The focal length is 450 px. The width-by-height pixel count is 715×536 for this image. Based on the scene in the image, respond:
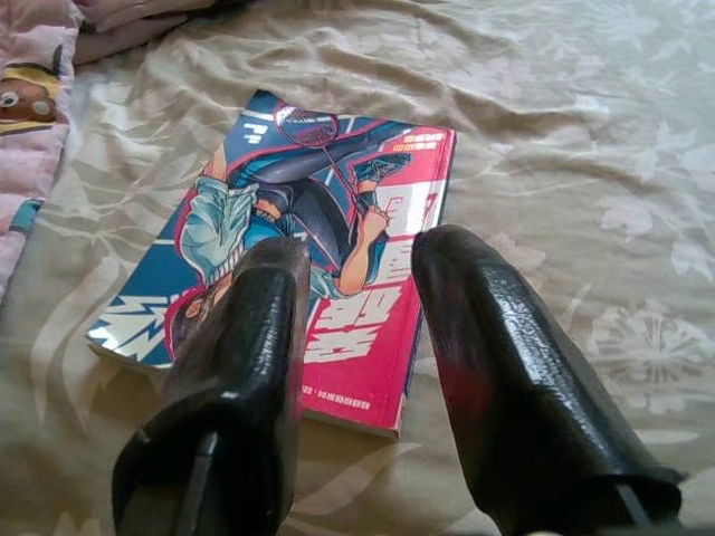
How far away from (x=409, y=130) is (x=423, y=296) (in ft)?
0.67

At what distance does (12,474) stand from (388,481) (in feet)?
0.51

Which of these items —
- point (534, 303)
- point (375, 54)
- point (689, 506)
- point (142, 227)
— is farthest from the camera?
point (375, 54)

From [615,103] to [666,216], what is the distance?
0.368 feet

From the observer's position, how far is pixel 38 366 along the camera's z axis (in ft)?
0.64

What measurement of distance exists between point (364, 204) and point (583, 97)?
0.20 metres

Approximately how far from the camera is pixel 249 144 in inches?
10.80

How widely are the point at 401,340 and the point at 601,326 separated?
3.81 inches

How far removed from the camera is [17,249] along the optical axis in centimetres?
22.9

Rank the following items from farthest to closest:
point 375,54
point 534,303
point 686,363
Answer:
point 375,54 → point 686,363 → point 534,303

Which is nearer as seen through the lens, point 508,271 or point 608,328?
point 508,271

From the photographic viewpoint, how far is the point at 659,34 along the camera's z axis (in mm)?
382

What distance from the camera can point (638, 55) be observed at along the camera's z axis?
36.2 centimetres

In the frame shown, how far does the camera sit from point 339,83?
13.07 inches

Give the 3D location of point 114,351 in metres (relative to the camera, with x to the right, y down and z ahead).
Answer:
(-0.103, 0.038, 0.188)

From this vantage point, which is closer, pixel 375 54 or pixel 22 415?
pixel 22 415

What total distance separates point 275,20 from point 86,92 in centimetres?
16.9

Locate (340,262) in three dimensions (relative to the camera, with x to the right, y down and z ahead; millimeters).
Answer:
(-8, 0, 220)

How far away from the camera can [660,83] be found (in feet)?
1.10

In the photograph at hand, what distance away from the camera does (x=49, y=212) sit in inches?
9.87

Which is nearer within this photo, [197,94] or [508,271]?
[508,271]

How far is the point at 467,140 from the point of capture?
29.3 cm

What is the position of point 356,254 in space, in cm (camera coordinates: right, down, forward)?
(0.0, -0.4, 22.4)
